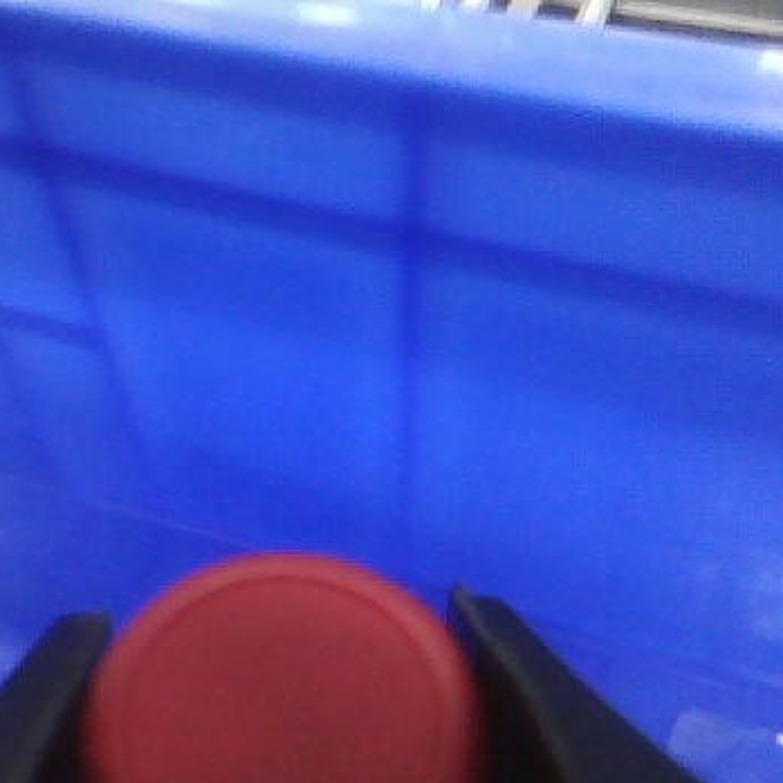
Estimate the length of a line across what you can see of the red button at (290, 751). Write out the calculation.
True size ≈ 3.5 cm
Edge pixels: (84, 751), (483, 751)
Size in the image = 483 − 84 = 399 px
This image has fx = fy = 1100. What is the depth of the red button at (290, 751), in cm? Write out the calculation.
Distance = focal length × true size / size in the image = 1100 × 3.5 / 399 = 9.6 cm
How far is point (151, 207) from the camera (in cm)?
18.7
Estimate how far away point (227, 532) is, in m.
0.274
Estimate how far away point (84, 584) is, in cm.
27.6
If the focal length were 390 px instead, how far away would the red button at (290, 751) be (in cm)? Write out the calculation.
Distance = focal length × true size / size in the image = 390 × 3.5 / 399 = 3.4 cm
